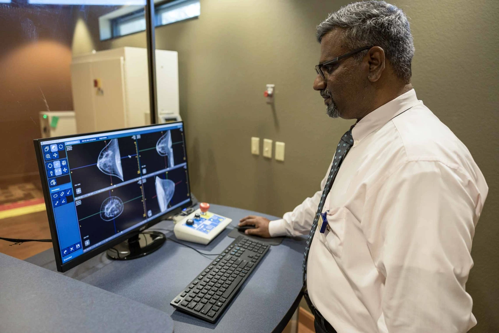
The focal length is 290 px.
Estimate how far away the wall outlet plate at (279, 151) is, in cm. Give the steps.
Edge pixels: (280, 141), (279, 161)
Real size ≈ 13.9 cm
Apparent size = √((280 − 279)² + (161 − 141)²) = 20 px
Distance from the camera = focal length × real size / apparent size = 290 × 13.9 / 20 = 201.6 cm
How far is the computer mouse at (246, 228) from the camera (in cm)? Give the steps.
Edge pixels: (237, 229), (255, 226)
Real size ≈ 8.2 cm
Apparent size = √((255 − 237)² + (229 − 226)²) = 18 px
Distance from the camera = focal length × real size / apparent size = 290 × 8.2 / 18 = 132.1 cm
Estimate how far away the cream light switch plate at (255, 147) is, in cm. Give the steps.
Edge pixels: (255, 137), (255, 155)
Real size ≈ 13.8 cm
Apparent size = 155 − 137 = 18 px
Distance from the camera = focal length × real size / apparent size = 290 × 13.8 / 18 = 222.3 cm
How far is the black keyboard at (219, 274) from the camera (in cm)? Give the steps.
Edge pixels: (248, 238), (191, 315)
Real size ≈ 31.1 cm
Apparent size = √((248 − 191)² + (315 − 238)²) = 96 px
Distance from the camera = focal length × real size / apparent size = 290 × 31.1 / 96 = 93.9 cm
